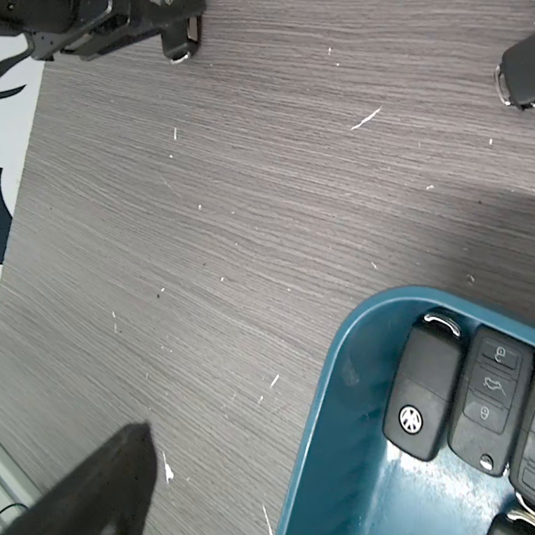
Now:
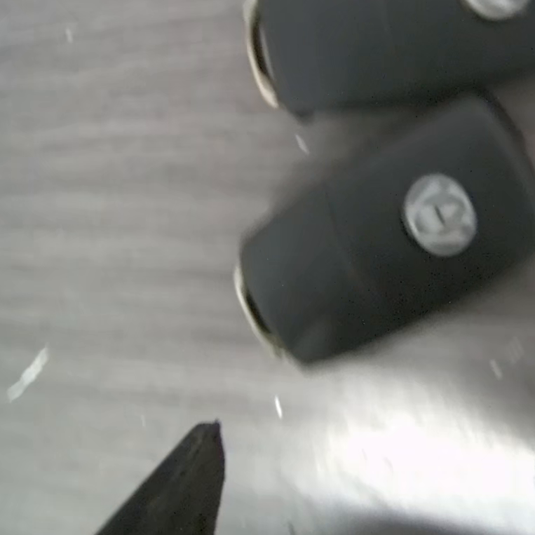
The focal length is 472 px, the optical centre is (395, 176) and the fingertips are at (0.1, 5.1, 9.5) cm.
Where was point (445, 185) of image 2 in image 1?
out of view
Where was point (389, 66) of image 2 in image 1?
out of view
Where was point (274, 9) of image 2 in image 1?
out of view
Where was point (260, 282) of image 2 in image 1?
[512, 62]
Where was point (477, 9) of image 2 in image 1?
out of view
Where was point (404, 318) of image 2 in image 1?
out of view
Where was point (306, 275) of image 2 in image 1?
[531, 60]
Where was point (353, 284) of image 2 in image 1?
out of view
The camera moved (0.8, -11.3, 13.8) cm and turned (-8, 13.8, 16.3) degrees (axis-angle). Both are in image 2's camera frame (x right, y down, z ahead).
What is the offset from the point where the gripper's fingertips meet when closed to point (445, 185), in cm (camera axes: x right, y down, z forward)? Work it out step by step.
Match in image 1: out of view, so can't triangulate
Depth by eye ≈ 8.4 cm
Right of the camera = (x - centre x) · depth / focal length = (445 - 395) · 8.4 / 472 = 0.9 cm
Down from the camera = (y - centre y) · depth / focal length = (185 - 176) · 8.4 / 472 = 0.2 cm
Offset = (right, down, depth) - fingertips = (0.9, 0.2, 8.4) - (0.1, 5.1, 9.5) = (0.8, -4.9, -1.1) cm
Between the fingers? no
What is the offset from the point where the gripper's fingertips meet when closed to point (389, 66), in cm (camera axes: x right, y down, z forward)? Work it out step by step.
Match in image 1: out of view, so can't triangulate
Depth by eye ≈ 8.4 cm
Right of the camera ≈ -0.1 cm
Down from the camera ≈ -1.8 cm
Offset = (right, down, depth) - fingertips = (-0.1, -1.8, 8.4) - (0.1, 5.1, 9.5) = (-0.2, -6.9, -1.1) cm
Between the fingers? no
